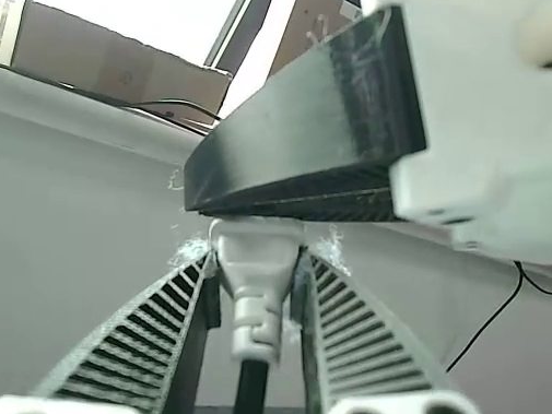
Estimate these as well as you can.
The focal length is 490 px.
(1) Compute the depth of the white two-prong plug at pixel x=254, y=304 in camera coordinates. A rough figure will do.
Solution: 12 cm.
(2) How far does the spot at x=362, y=64 lie from the point of view of this shot? A rough figure will do.
Solution: 9 cm.
(3) Is the gap between the camera and the spot at x=250, y=110 smaller than 20 cm? (Y/N)
Solution: Y.
(4) Along the viewing direction, how far away is the spot at x=410, y=177? A rough figure will do.
Solution: 9 cm.
(5) Is the spot at x=154, y=141 at less than 20 cm from the camera? (Y/N)
Solution: N.
